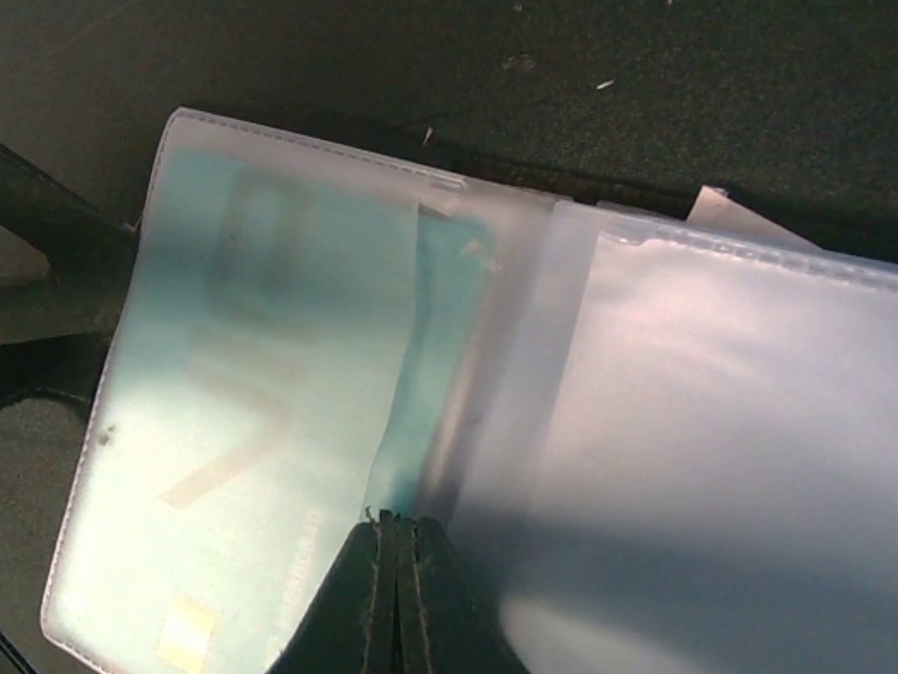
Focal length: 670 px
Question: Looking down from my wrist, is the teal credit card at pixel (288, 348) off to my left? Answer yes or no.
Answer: Yes.

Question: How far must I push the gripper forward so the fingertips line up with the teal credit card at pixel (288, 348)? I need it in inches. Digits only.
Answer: 0.6

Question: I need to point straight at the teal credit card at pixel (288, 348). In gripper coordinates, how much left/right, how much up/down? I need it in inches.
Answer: 0.6 to the left, then 1.0 up

